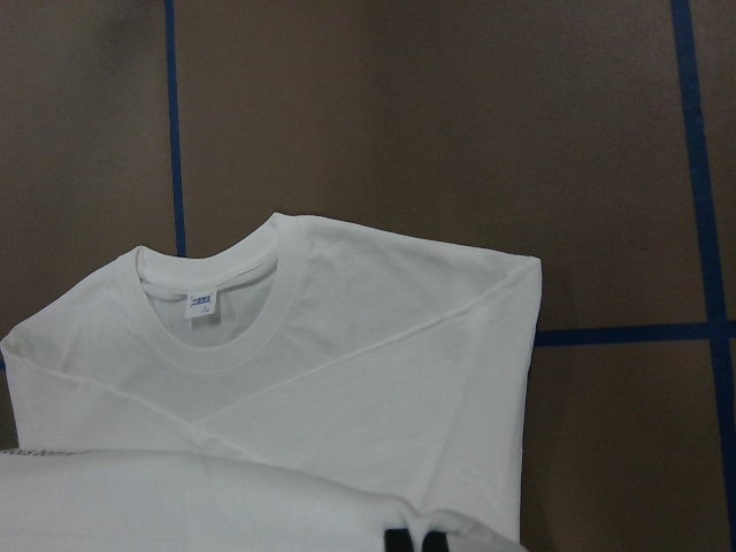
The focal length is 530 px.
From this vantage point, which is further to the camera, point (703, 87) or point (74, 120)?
point (74, 120)

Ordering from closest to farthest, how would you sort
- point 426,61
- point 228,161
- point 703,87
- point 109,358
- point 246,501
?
point 246,501, point 703,87, point 426,61, point 228,161, point 109,358

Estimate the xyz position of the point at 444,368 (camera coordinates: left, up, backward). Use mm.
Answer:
(-52, -65, -366)

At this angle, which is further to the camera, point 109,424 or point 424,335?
point 109,424

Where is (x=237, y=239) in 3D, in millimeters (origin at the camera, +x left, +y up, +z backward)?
(111, 29, -447)

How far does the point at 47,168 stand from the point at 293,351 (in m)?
0.338

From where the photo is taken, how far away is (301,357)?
414 millimetres

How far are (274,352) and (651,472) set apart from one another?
27.3cm

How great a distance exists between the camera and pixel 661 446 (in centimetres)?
32.0

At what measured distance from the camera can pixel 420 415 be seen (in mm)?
371

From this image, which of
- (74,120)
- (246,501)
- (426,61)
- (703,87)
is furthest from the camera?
(74,120)

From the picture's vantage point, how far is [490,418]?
345mm

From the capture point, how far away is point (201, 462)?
0.230 meters

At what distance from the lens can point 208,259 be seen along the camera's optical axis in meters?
0.455

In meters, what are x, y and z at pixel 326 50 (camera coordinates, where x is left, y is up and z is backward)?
(0.035, 0.178, -0.423)

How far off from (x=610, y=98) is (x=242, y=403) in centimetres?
34.9

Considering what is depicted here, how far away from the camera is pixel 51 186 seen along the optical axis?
0.536 metres

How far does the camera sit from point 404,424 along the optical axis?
0.376 meters

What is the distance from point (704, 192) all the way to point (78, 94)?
0.548 m

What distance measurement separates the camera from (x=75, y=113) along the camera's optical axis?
52.7 centimetres

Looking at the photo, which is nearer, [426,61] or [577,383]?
[577,383]

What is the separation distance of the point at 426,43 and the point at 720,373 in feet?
0.958

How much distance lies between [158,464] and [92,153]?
15.17 inches
